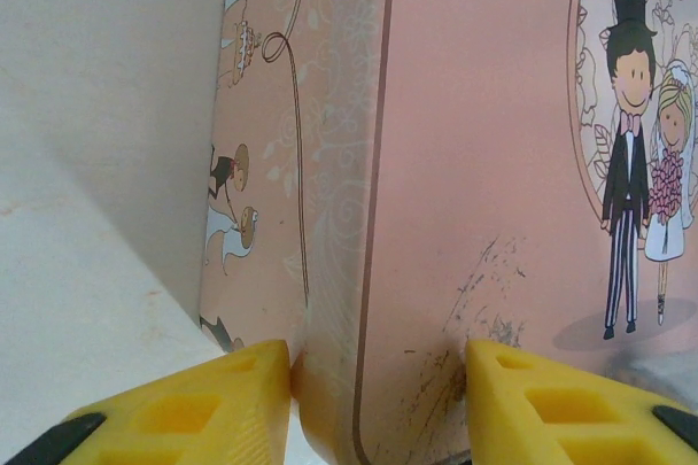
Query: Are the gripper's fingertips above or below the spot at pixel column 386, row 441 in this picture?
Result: above
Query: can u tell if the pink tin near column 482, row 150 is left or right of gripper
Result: right
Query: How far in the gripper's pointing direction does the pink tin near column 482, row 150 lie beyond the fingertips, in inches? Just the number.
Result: 0.9
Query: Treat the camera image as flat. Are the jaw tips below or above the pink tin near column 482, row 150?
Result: below
